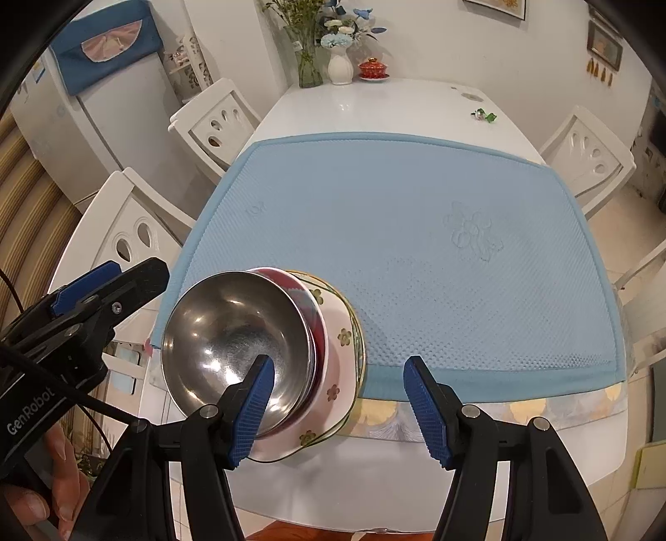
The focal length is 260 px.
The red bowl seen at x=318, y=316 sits 18.3 centimeters from the camera.
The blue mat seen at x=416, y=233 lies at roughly 32.5 centimeters from the camera.
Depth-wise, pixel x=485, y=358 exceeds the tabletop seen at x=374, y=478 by 3.4 centimeters.
